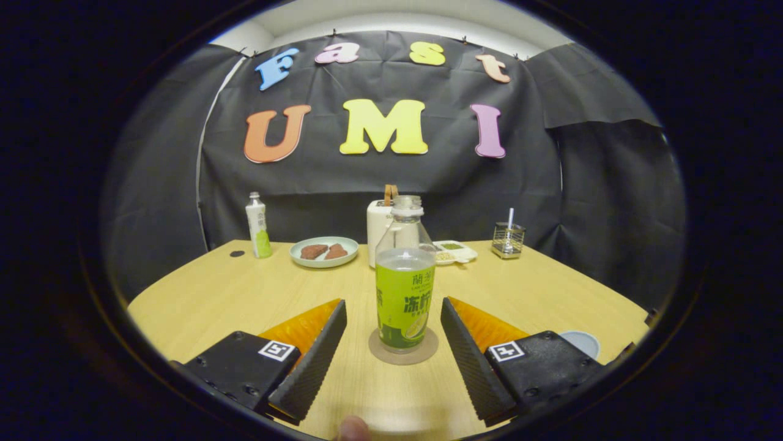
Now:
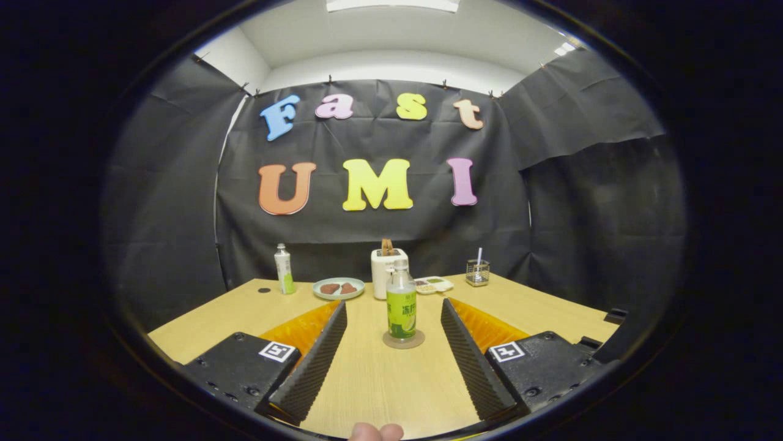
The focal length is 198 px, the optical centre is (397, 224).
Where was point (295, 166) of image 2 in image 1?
[287, 110]
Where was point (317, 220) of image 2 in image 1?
[308, 167]
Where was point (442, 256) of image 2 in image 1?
[462, 216]
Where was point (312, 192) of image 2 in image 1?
[304, 134]
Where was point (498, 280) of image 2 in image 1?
[531, 253]
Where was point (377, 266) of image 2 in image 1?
[374, 220]
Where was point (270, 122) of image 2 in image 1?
[264, 74]
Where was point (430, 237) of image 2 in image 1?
[448, 191]
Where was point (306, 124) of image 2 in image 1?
[304, 70]
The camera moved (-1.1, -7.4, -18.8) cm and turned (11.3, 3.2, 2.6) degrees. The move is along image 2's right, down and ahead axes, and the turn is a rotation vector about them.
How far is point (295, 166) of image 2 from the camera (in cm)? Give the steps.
In image 1: (287, 110)
Lens distortion: too large to triangulate
Depth ≈ 83.7 cm
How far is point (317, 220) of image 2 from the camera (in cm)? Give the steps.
In image 1: (308, 167)
Lens distortion: too large to triangulate
Depth ≈ 84.6 cm
